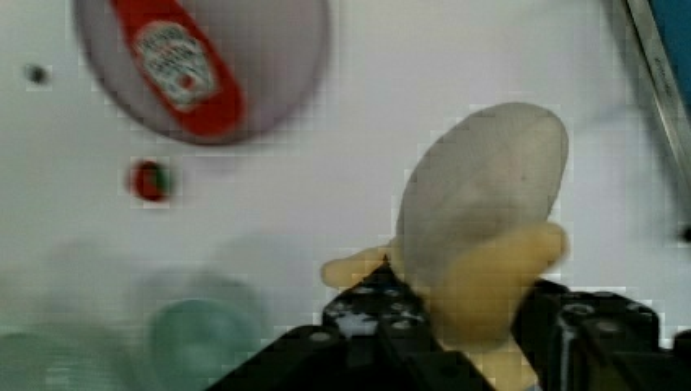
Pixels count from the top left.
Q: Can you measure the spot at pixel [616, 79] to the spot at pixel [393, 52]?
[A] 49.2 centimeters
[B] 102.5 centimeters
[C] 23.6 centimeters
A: C
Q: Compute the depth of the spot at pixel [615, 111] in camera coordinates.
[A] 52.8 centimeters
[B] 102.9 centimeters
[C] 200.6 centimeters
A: A
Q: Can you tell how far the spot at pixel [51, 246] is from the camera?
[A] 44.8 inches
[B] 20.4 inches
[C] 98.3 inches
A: B
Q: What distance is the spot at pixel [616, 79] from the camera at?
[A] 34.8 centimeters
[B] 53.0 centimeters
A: B
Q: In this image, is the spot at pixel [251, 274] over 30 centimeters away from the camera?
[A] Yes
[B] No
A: A
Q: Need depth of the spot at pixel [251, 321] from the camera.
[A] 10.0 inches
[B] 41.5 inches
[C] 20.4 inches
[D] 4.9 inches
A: C
